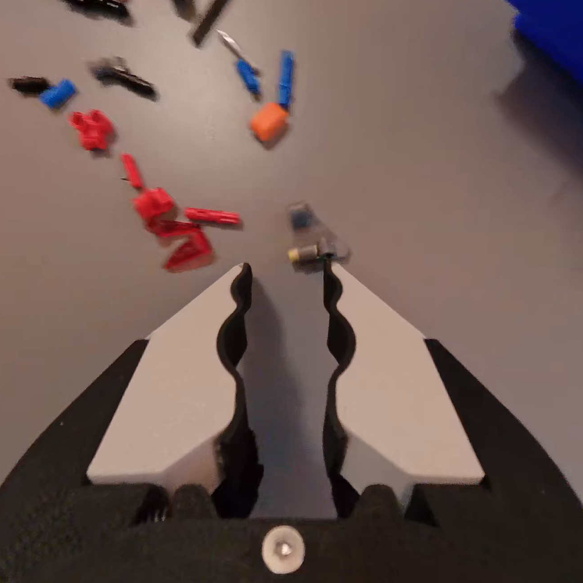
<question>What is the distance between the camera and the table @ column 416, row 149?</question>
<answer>It's roughly 160 mm from the lens.</answer>
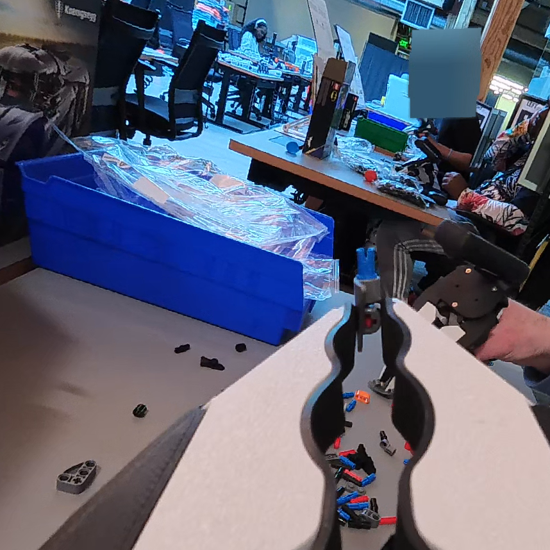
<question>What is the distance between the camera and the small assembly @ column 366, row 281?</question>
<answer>It's roughly 142 mm from the lens.</answer>
